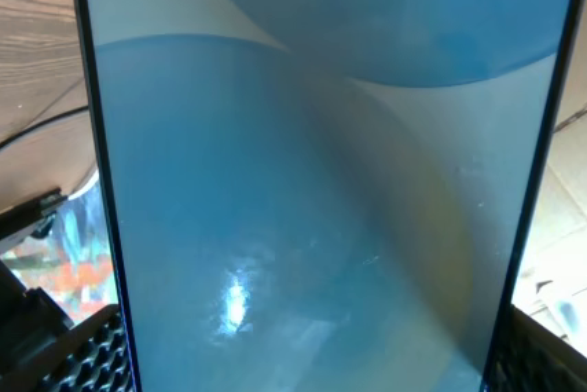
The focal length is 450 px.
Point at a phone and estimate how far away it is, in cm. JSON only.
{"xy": [326, 61], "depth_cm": 7.2}
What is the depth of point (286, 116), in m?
0.08
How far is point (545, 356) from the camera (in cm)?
7.2
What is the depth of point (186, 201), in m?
0.08
